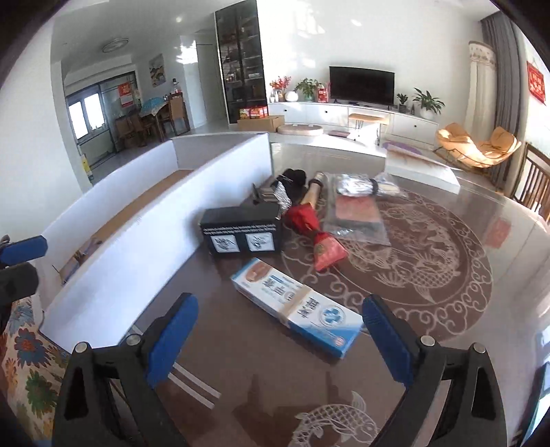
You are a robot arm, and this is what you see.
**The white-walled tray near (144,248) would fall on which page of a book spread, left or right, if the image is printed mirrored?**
right

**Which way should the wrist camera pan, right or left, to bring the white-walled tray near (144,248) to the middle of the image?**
left

